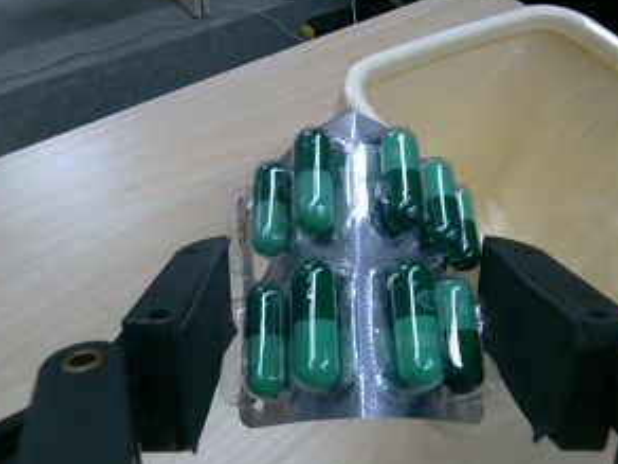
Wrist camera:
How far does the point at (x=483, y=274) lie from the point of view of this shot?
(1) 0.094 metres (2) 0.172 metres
(1) 0.094 metres
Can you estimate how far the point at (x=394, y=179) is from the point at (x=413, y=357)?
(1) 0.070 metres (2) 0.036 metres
(2) 0.036 metres
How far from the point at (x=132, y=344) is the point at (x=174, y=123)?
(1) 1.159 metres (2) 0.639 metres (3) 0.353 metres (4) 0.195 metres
(3) 0.353 metres
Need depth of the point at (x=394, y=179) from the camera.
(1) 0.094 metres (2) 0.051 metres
(1) 0.094 metres
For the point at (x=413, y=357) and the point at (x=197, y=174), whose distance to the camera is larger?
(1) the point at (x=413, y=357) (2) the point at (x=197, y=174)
(2) the point at (x=197, y=174)
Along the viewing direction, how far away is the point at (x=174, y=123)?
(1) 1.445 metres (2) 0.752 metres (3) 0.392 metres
(3) 0.392 metres
